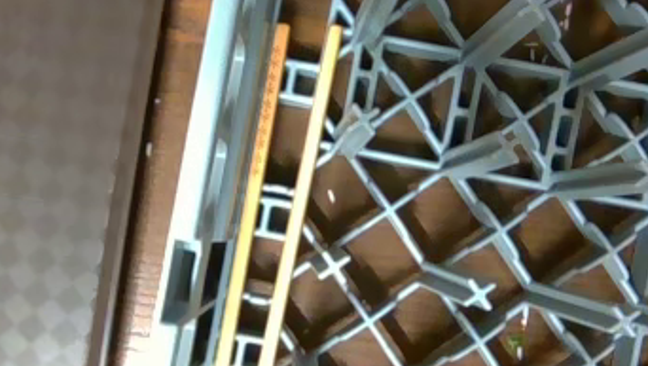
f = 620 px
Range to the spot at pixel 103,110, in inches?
approximately 12.2 inches
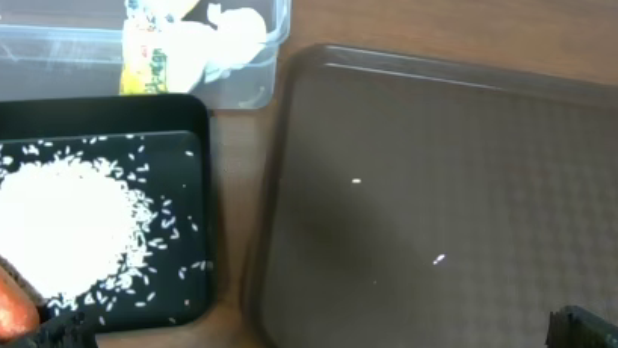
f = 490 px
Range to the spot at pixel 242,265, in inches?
approximately 14.8 inches
